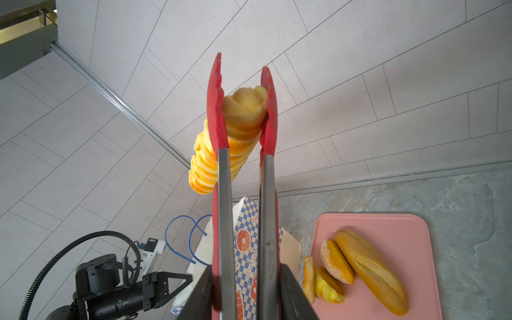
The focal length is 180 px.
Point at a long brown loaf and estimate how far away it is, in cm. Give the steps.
Position in the image: (365, 260)
Opposite edges: (362, 279), (384, 262)
Span in the image = sqrt((384 - 362)^2 + (279 - 262)^2) = 28 px
Real span: about 6.2 cm
Distance = focal length * real span / span in the image = 180 * 6.2 / 28 = 39.9 cm
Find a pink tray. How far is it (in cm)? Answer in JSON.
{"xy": [397, 234], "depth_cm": 44.8}
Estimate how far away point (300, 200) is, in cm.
72.1
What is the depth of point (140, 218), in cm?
77.3
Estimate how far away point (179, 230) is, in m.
0.879
